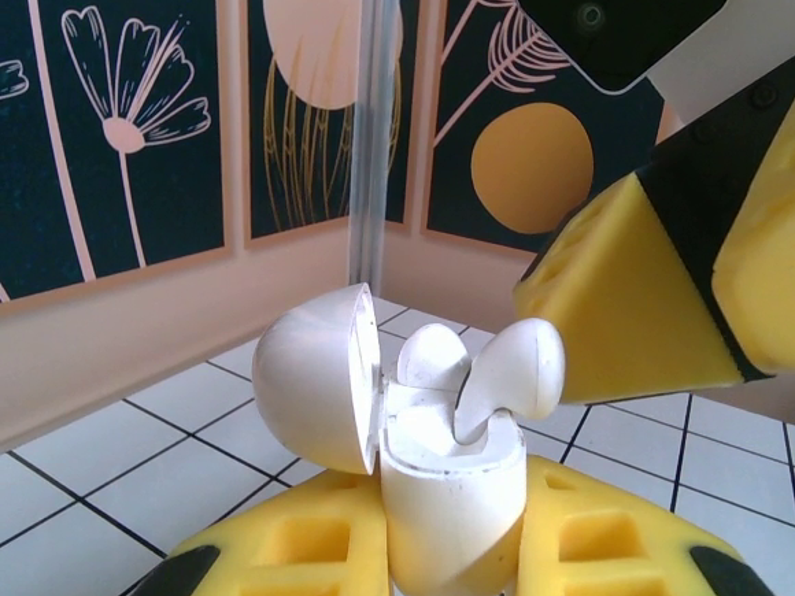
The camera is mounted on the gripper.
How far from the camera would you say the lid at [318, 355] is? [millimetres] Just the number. 72
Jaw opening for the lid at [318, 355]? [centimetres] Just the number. 2.0
